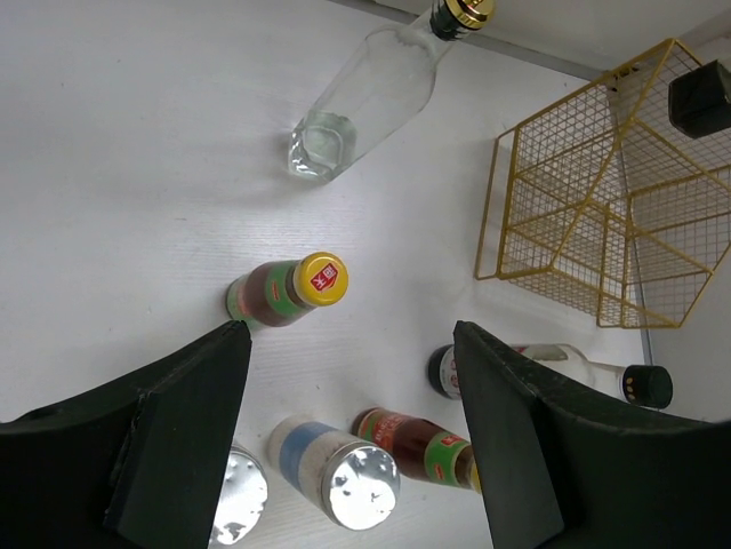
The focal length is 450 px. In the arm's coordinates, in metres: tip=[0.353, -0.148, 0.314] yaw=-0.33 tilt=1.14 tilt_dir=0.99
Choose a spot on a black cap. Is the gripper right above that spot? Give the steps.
Black cap: at (645, 383)
Spot straight below the gripper: (208, 354)
Error right in the picture ≈ 0.266 m
Error up in the picture ≈ -0.025 m
Picture right, in the arm's axes = (cos(yaw), sin(yaw)) = (cos(-0.33), sin(-0.33)) = (0.946, -0.324)
Picture up, in the arm's axes = (-sin(yaw), cos(yaw)) = (0.324, 0.946)
Move = error right × picture right + error up × picture up = 0.266 × (0.946, -0.324) + (-0.025) × (0.324, 0.946) = (0.244, -0.110) m
New position = tip + move = (0.353, -0.148) + (0.244, -0.110) = (0.597, -0.258) m
Distance to move = √(0.244² + (-0.110)²) = 0.268 m
Lined up (within 0.02 m)? 0.268 ≥ 0.02, so no
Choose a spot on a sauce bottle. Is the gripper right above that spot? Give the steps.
Sauce bottle: at (430, 454)
Spot straight below the gripper: (208, 354)
Error right in the picture ≈ 0.157 m
Error up in the picture ≈ -0.082 m
Picture right, in the arm's axes = (cos(yaw), sin(yaw)) = (cos(-0.33), sin(-0.33)) = (0.946, -0.324)
Picture up, in the arm's axes = (-sin(yaw), cos(yaw)) = (0.324, 0.946)
Move = error right × picture right + error up × picture up = 0.157 × (0.946, -0.324) + (-0.082) × (0.324, 0.946) = (0.122, -0.128) m
New position = tip + move = (0.353, -0.148) + (0.122, -0.128) = (0.475, -0.276) m
Distance to move = √(0.122² + (-0.128)²) = 0.177 m
Lined up (within 0.02 m)? 0.177 ≥ 0.02, so no
